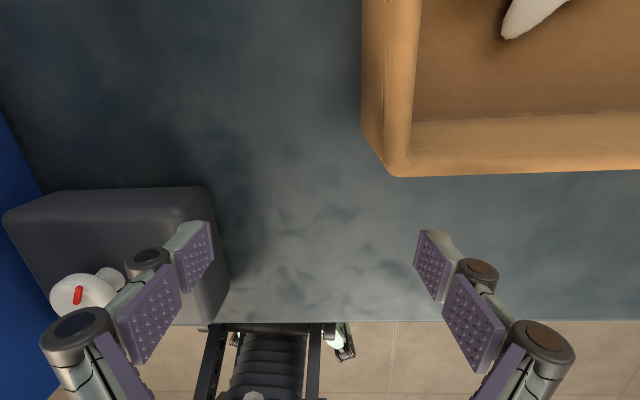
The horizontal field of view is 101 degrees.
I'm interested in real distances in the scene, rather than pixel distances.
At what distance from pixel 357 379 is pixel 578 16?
1.642 meters

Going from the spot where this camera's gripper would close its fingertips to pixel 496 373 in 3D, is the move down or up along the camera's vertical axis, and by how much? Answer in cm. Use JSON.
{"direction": "down", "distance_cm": 2.2}

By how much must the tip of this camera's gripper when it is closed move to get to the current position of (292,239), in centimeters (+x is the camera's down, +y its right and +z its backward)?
(0.9, -2.0, -7.4)

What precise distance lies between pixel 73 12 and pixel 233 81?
0.097 metres

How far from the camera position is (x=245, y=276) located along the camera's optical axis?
0.754 ft

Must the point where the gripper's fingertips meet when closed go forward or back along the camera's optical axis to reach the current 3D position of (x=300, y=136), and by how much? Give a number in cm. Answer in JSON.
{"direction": "forward", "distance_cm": 4.1}

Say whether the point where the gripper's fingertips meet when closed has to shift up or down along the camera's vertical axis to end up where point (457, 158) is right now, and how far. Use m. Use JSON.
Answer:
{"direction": "up", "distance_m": 0.037}

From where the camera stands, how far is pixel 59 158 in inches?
7.55

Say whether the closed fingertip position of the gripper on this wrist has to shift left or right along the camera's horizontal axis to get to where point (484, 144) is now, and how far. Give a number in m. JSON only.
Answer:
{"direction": "right", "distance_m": 0.067}

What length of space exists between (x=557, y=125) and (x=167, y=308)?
0.642 ft

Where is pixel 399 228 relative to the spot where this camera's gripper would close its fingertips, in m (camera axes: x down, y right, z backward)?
(0.000, 0.065, -0.067)

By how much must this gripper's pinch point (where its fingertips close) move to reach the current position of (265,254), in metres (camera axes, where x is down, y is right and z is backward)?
(0.023, -0.043, -0.081)

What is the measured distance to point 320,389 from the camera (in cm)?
144.5

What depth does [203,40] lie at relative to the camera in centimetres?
15.8

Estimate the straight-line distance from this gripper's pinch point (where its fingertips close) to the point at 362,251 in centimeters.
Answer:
8.8

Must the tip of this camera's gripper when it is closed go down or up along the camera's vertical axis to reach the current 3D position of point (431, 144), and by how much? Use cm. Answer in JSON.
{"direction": "up", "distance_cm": 4.5}

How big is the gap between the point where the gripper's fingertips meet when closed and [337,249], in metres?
0.081

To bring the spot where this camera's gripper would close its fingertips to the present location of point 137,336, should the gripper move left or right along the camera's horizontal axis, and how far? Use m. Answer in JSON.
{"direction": "left", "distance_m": 0.055}

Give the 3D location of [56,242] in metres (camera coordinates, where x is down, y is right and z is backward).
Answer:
(0.027, -0.167, -0.167)

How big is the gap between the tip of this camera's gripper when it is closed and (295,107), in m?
0.090
